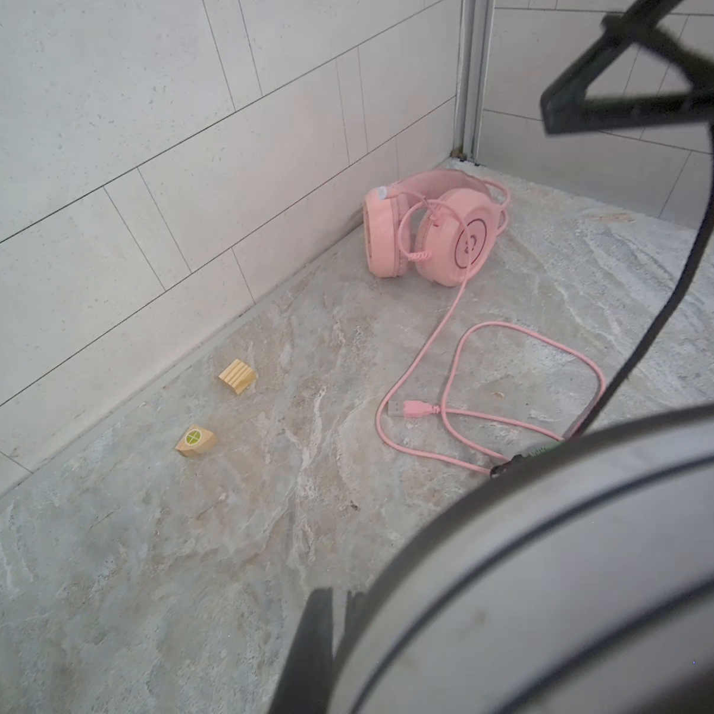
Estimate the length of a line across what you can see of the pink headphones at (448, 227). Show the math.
Real size ≈ 16.2 cm
Edges: (363, 215), (498, 234)
Apparent size = sqrt((498 - 363)^2 + (234 - 215)^2) = 136 px
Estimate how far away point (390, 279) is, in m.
0.52
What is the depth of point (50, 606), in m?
0.35
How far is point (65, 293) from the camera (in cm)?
40.4
